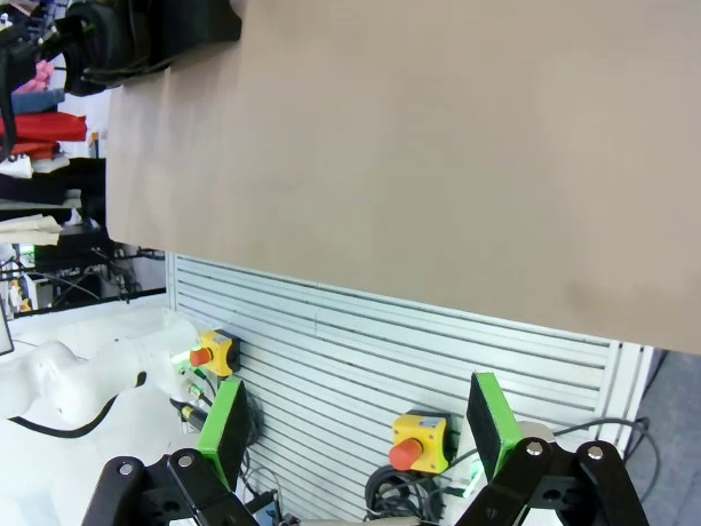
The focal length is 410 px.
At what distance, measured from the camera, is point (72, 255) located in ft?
8.441

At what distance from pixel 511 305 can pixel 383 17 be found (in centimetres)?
35.2

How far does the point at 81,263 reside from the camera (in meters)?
2.658

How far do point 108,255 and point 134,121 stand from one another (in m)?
2.491

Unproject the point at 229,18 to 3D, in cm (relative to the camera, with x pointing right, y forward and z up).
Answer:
(-18.7, 54.2, 37.4)

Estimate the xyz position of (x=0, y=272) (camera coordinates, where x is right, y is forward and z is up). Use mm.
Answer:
(-2515, 2223, -64)

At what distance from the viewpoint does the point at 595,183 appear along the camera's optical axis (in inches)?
12.81

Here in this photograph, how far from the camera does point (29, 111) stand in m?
1.384

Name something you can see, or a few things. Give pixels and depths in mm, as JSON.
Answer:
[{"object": "ribbed white panel", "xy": [364, 341], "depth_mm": 668}]

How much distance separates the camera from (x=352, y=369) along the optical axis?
69.1 centimetres

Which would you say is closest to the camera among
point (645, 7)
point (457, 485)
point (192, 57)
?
point (645, 7)

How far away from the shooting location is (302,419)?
785mm

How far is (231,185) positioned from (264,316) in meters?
0.298

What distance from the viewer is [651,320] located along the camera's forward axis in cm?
30.7

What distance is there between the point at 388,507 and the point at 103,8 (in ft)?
2.957

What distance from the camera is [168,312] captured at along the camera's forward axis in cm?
102.3

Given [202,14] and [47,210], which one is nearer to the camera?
[202,14]

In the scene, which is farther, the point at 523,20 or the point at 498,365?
the point at 498,365
